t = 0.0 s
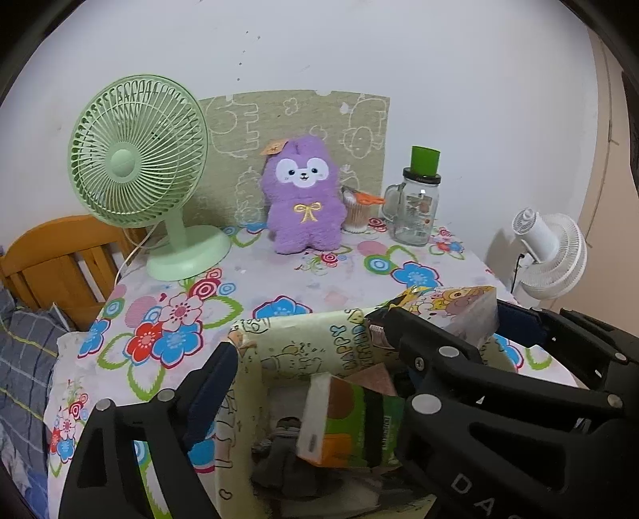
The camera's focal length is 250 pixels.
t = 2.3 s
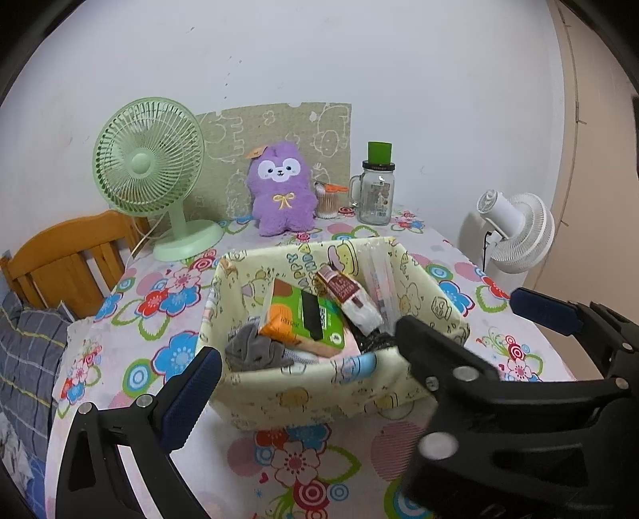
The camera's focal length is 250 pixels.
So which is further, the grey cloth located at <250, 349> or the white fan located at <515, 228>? the white fan
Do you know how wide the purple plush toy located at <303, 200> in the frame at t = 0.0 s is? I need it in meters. 0.133 m
